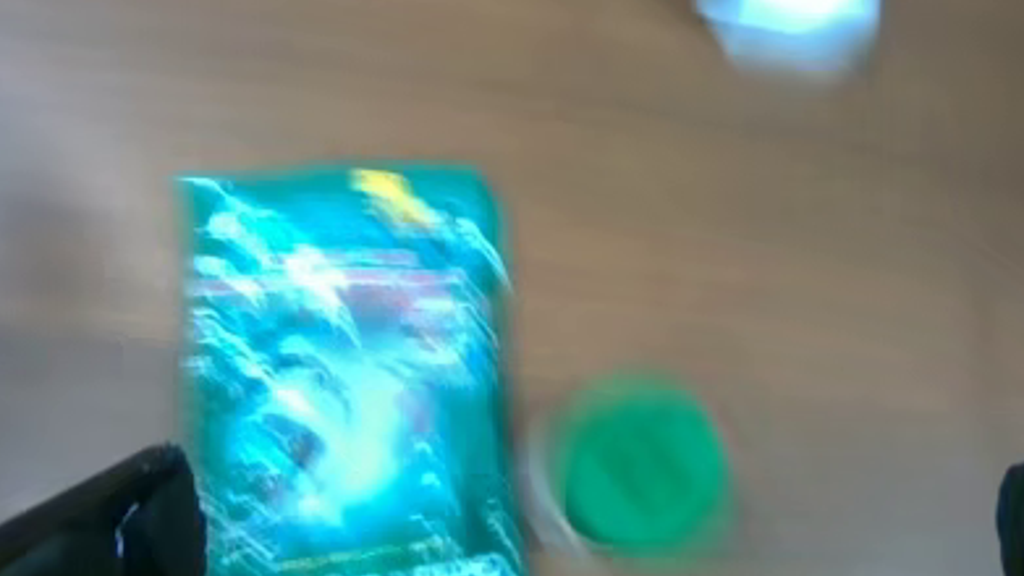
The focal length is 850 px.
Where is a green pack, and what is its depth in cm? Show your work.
Position in the image: (341, 270)
Opposite edges: (187, 425), (503, 410)
Span in pixels = √((503 − 187)² + (425 − 410)²) = 316 px
Physical span ≈ 13.4 cm
Depth = focal length × physical span ÷ span in pixels = 850 × 13.4 ÷ 316 = 36.0 cm
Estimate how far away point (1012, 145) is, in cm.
58.7
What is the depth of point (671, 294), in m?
0.457
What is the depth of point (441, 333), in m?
0.394
